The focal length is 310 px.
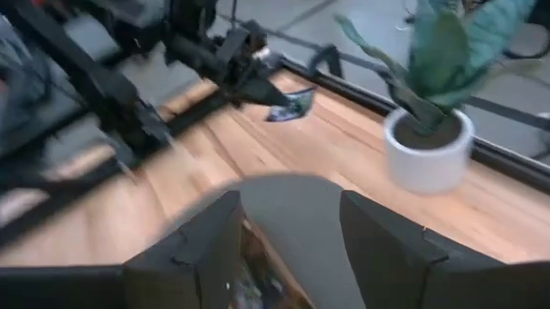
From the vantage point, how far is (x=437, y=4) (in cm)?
34.3

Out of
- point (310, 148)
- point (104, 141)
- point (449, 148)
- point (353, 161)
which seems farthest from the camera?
point (104, 141)

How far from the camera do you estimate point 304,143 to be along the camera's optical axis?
0.537m

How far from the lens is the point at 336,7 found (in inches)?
119.46

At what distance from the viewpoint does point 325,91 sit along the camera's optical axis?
0.628 metres

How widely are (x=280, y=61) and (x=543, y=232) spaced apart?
0.566 metres

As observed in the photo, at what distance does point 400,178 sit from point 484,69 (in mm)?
162

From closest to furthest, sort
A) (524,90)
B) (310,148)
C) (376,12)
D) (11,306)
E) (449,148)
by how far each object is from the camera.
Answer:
(11,306), (449,148), (310,148), (524,90), (376,12)

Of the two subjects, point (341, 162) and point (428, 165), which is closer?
point (428, 165)

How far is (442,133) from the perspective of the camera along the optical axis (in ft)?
1.222

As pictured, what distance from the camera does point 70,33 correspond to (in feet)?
1.649

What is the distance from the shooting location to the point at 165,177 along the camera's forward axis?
58.5 cm

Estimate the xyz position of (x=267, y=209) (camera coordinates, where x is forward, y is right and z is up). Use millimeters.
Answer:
(459, -12, -81)

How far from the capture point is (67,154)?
30.20 inches

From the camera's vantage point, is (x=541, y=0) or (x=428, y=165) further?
(x=541, y=0)

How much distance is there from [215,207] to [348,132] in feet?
1.523

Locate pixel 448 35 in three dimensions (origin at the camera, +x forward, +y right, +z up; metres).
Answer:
(0.266, 0.148, 0.102)

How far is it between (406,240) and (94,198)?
0.666 metres

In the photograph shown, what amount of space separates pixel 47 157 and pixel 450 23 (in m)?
0.957

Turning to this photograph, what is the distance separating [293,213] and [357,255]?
0.351m

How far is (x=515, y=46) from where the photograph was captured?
1818 mm

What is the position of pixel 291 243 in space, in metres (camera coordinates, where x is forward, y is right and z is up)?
(0.407, 0.021, -0.117)

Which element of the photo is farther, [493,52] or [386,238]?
[493,52]
